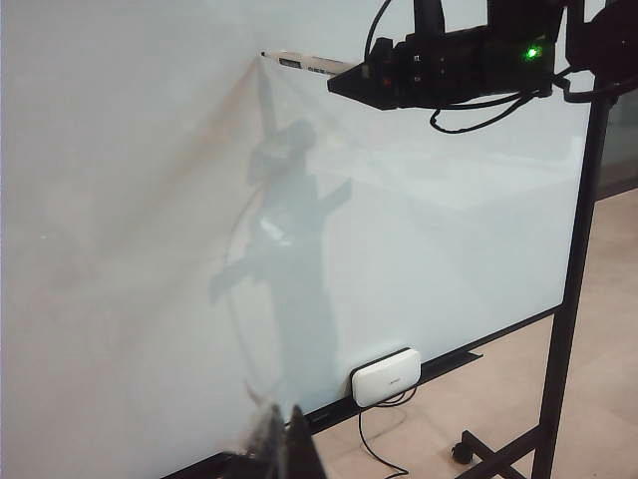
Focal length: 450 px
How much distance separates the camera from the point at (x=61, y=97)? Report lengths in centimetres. ~42.7 centimetres
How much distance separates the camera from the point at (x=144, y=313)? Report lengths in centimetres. ~52.7 centimetres
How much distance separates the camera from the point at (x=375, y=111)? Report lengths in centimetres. ~60.3 centimetres
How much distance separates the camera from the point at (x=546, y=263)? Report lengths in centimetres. ~90.9 centimetres
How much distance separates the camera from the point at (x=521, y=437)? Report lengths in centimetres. ~108.7 centimetres
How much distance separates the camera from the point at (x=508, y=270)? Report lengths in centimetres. ~85.3 centimetres
